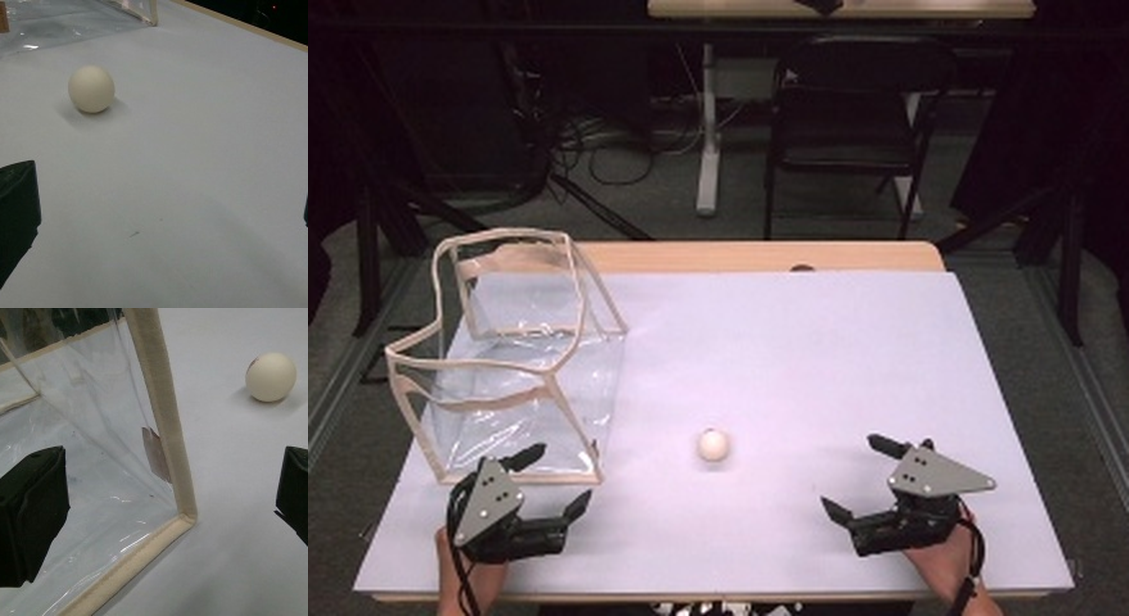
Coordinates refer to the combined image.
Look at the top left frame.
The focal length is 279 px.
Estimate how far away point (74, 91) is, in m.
0.230
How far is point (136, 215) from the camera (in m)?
0.173
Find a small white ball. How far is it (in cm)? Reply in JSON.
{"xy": [91, 90], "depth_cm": 22.7}
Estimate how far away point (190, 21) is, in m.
0.458
